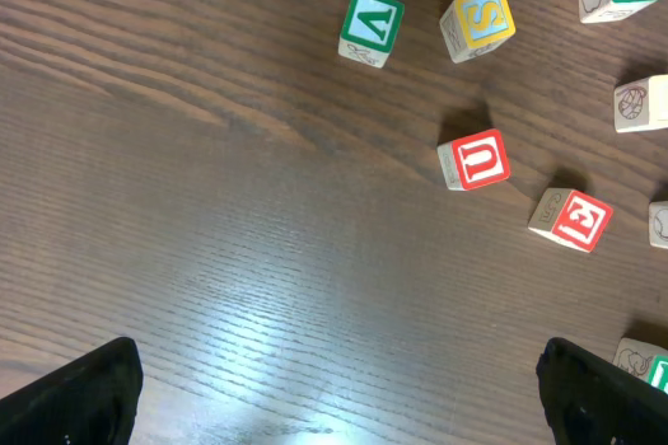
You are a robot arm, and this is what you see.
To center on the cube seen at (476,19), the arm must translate right.
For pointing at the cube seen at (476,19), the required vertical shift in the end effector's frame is up.
